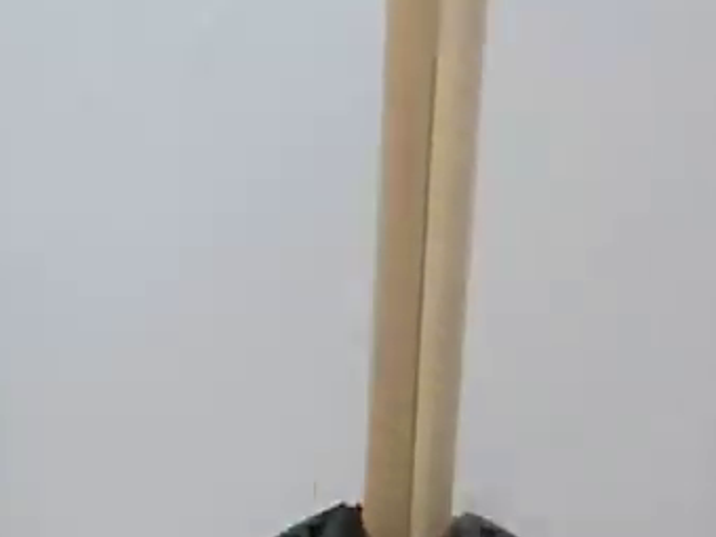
Tell me the distance between the camera and the surface at x=230, y=217.

That's 38.1cm.

Next, the distance between the surface at x=230, y=217 and the surface at x=228, y=436.

Close to 9.0cm.

Is the surface at x=228, y=436 or the surface at x=681, y=152 the nearer one?

I'd say the surface at x=681, y=152.

Checking: how far is the surface at x=135, y=7 from my camera right now?

Roughly 38.8cm from the viewpoint.

Which of the two, the surface at x=626, y=161 or the surface at x=60, y=22, is further from the camera?

The surface at x=60, y=22, by depth.

What's the range from the camera to the surface at x=683, y=411?

Roughly 30.1cm from the viewpoint.

For the log: distance between the surface at x=135, y=7 and the surface at x=681, y=152?

Around 21.8cm.

I want to know how far the surface at x=626, y=161 is from the surface at x=60, y=22.

Straight line: 23.8cm.

